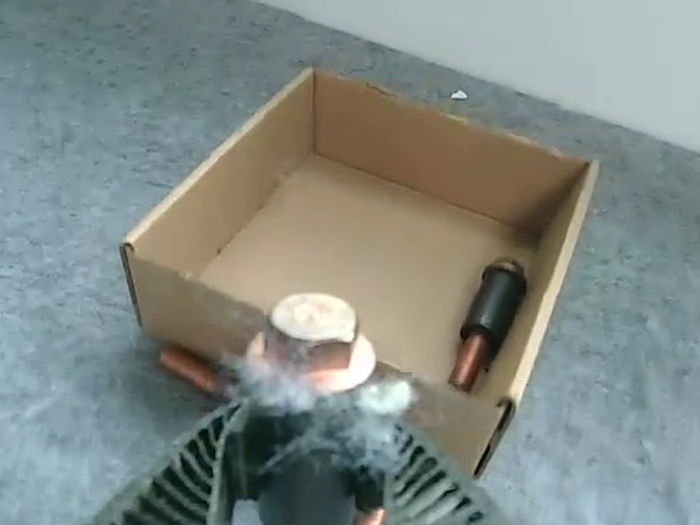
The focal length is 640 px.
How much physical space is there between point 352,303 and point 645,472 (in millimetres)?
137

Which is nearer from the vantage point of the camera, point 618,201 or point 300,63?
point 618,201

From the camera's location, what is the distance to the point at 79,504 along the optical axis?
21.8cm

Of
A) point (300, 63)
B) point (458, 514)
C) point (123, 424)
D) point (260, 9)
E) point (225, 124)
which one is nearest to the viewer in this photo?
point (458, 514)

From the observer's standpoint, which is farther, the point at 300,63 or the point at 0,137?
the point at 300,63

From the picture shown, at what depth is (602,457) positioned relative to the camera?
24.8cm

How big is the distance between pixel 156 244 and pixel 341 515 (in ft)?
0.54

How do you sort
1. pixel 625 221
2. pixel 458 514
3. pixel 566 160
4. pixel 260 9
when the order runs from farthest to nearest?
pixel 260 9 → pixel 625 221 → pixel 566 160 → pixel 458 514

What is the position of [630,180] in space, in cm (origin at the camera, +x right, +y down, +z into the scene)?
(16.4, -4.8, 38.1)

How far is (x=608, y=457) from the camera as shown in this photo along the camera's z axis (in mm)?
248

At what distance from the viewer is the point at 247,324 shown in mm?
231

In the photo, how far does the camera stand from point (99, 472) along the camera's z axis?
0.23m

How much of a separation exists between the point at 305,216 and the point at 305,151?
0.148ft

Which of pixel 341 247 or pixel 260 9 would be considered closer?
pixel 341 247

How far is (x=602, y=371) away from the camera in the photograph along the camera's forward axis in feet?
0.91

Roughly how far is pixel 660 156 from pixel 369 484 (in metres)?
0.36

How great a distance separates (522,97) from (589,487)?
279mm

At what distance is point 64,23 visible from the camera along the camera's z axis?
0.46m

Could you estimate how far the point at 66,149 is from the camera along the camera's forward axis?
0.36 meters

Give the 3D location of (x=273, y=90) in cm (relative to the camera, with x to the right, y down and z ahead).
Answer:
(-5.0, -11.0, 42.0)

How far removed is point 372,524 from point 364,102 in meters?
0.21

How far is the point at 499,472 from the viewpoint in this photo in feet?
0.79

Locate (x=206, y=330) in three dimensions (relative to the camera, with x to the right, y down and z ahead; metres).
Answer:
(-0.055, 0.026, 0.246)
